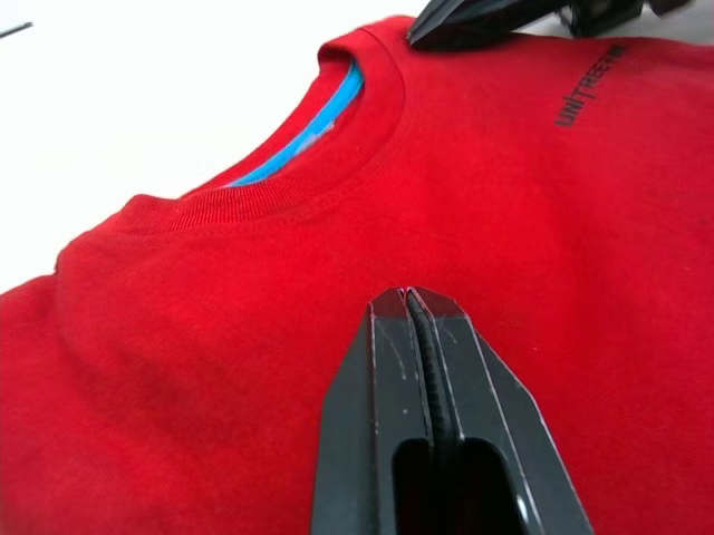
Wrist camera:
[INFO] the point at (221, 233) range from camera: 127 mm.
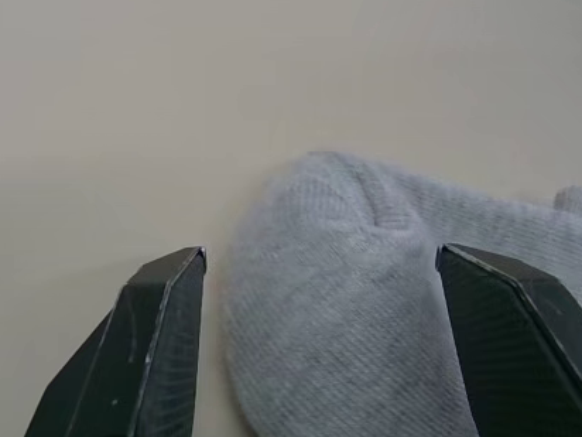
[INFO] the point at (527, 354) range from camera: 69 mm.
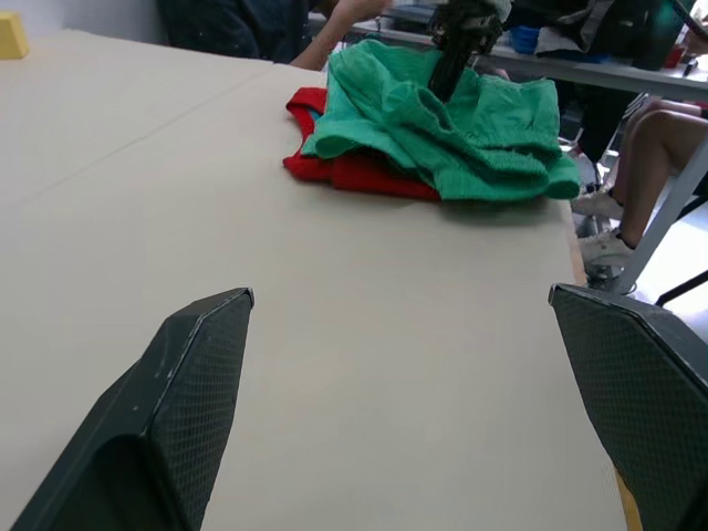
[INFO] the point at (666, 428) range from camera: 64 mm.
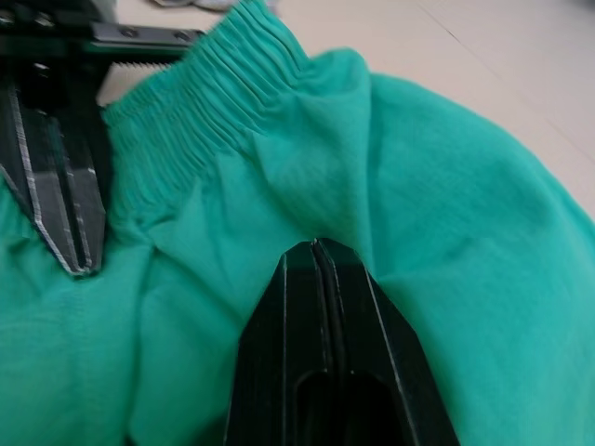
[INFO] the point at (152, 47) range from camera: 119 mm.
